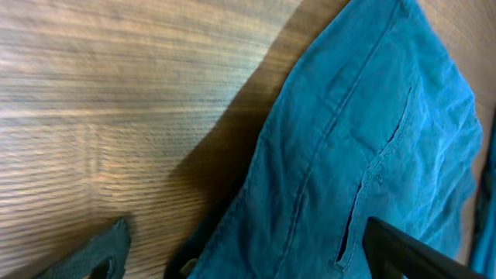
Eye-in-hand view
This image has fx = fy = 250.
* **measured fingertip distance to the navy fabric at <369, 143>:** 0.14 m.
